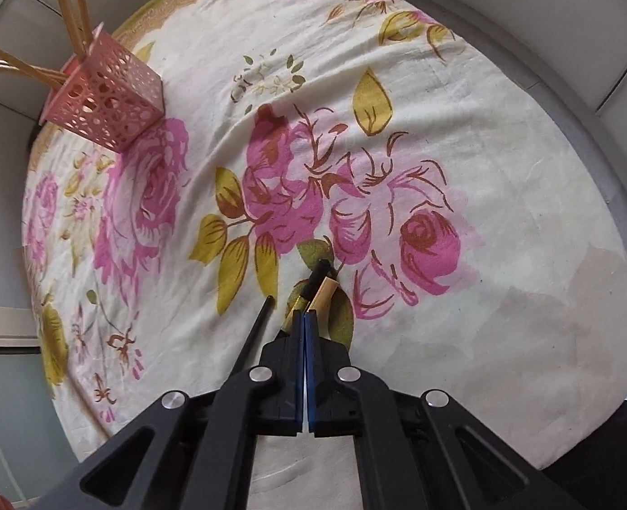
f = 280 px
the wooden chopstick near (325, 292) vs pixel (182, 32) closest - the wooden chopstick near (325, 292)
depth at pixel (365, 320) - 0.133m
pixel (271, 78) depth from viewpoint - 0.173m
